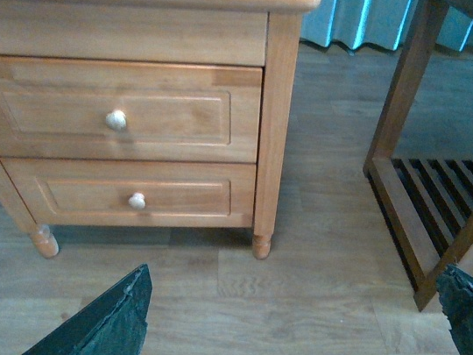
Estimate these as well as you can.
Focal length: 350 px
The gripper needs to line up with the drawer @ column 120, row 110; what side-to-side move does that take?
Left by 19.0 cm

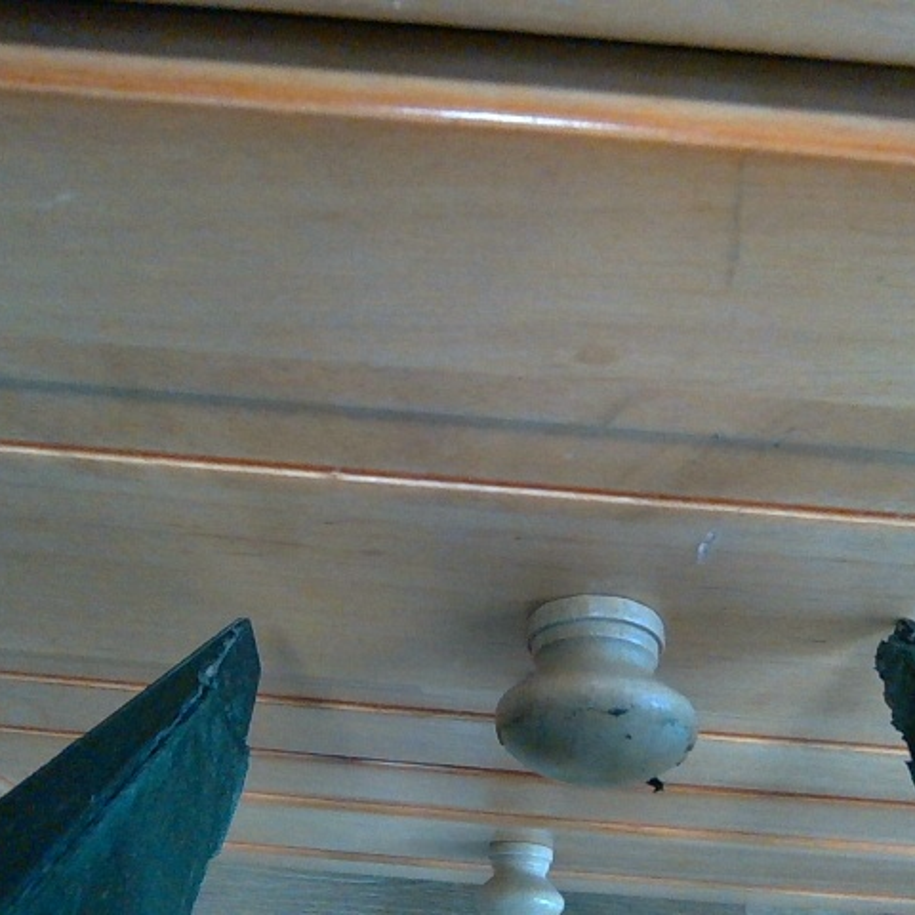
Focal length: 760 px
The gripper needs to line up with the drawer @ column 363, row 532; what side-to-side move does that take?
Left by 2.3 cm

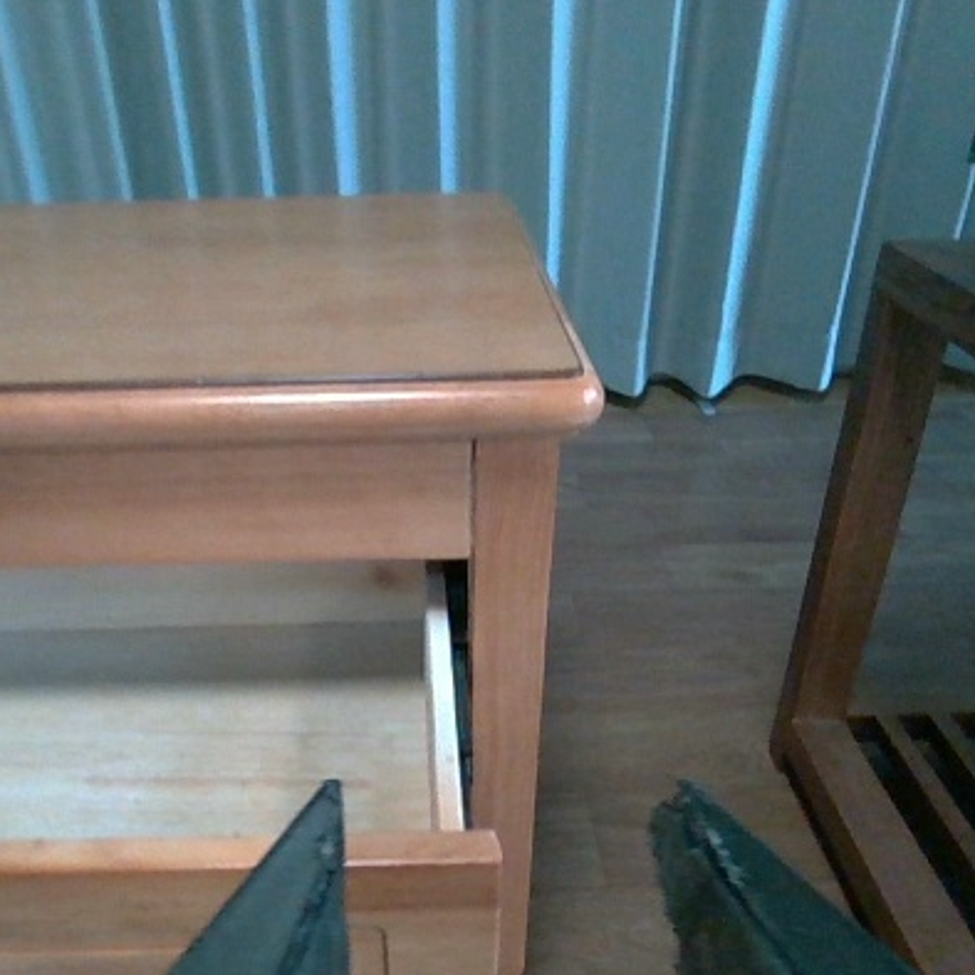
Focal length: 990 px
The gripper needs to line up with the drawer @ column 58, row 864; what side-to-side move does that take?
Left by 12.0 cm

